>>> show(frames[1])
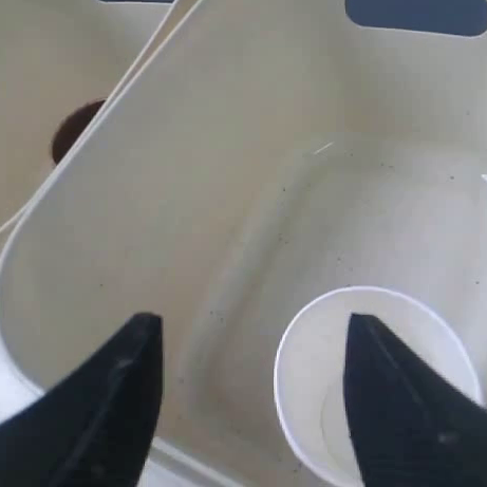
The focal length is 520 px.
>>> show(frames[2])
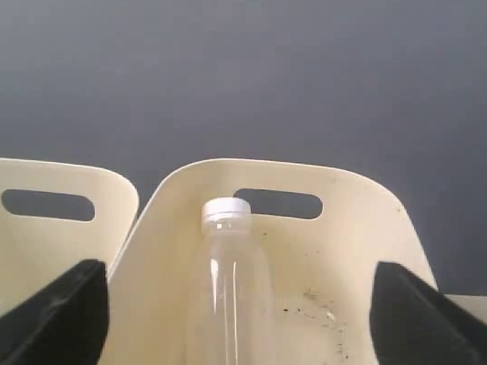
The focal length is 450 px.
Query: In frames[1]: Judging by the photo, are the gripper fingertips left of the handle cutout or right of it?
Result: left
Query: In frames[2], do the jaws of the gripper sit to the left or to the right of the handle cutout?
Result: right
